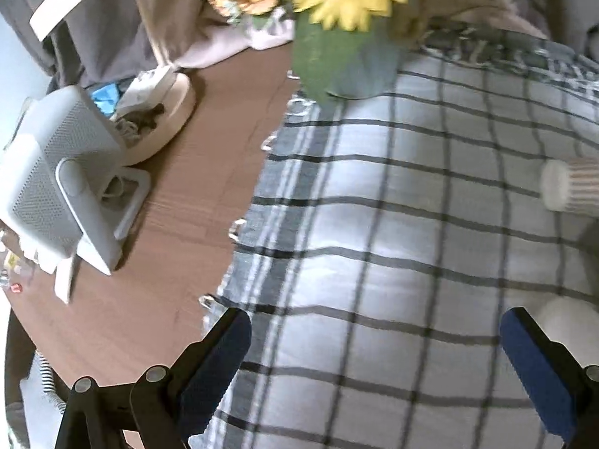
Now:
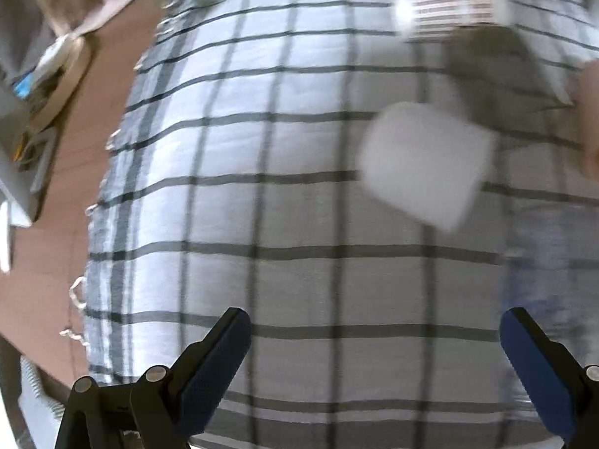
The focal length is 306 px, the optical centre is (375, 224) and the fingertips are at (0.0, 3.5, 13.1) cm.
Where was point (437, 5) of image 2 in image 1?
[588, 187]
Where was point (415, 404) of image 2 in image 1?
out of view
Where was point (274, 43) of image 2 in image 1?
[434, 181]
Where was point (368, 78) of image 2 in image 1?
[520, 245]
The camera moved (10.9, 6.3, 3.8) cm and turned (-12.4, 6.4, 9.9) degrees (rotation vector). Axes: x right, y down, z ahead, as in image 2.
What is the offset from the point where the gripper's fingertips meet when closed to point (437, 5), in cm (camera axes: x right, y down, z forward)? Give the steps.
Same point in image 1: (588, 187)
Lens distortion: too large to triangulate
Depth by eye ≈ 19.9 cm
Right of the camera ≈ 5.1 cm
Down from the camera ≈ -17.9 cm
Offset = (right, down, depth) − fingertips = (5.1, -17.9, 19.9) − (0.0, 3.5, 13.1) = (5.1, -21.4, 6.8) cm
Between the fingers? no
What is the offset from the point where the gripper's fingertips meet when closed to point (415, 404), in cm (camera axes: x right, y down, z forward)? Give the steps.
Same point in image 1: out of view, so can't triangulate
Depth by eye ≈ 17.7 cm
Right of the camera ≈ 2.7 cm
Down from the camera ≈ 12.1 cm
Offset = (right, down, depth) − fingertips = (2.7, 12.1, 17.7) − (0.0, 3.5, 13.1) = (2.7, 8.6, 4.6) cm
Between the fingers? no
